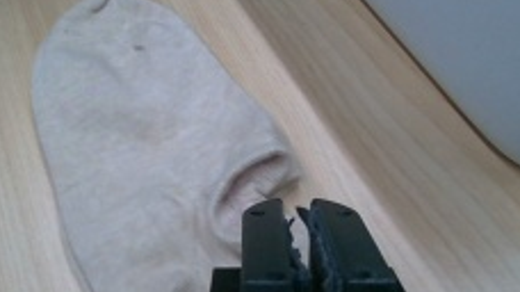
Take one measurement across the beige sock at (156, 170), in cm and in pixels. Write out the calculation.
True span ≈ 8.6 cm
Opposite edges: (60, 212), (272, 121)
Span in the image = √((272 − 60)² + (212 − 121)²) = 231 px
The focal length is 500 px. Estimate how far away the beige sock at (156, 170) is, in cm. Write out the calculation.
Distance = focal length × true span ÷ span in the image = 500 × 8.6 ÷ 231 = 18.6 cm
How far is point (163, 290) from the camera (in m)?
0.168
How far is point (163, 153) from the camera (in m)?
0.191
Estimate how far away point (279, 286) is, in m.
0.069
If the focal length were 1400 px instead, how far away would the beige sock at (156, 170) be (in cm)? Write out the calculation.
Distance = focal length × true span ÷ span in the image = 1400 × 8.6 ÷ 231 = 52.1 cm
